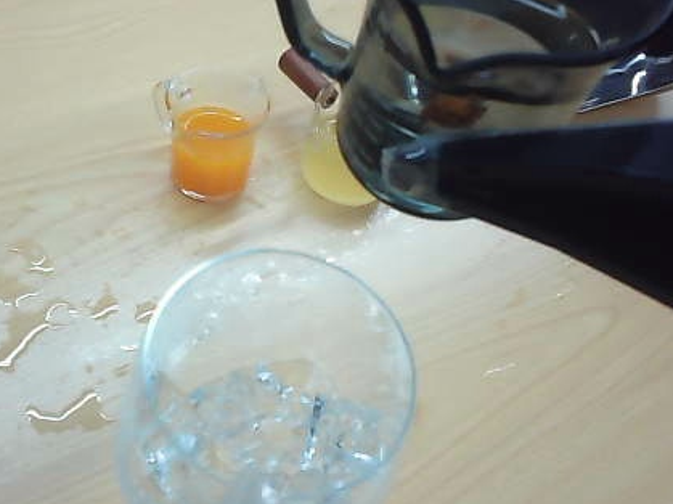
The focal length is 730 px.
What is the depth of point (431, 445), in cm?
37.7
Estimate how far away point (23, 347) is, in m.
0.38
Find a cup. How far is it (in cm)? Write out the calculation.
Position in the image: (211, 109)
Edge pixels: (204, 68), (233, 196)
Span in the image = √((233 − 204)² + (196 − 68)²) = 131 px
Actual span ≈ 8.3 cm
Depth = focal length × actual span ÷ span in the image = 730 × 8.3 ÷ 131 = 46.3 cm
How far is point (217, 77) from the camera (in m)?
0.46
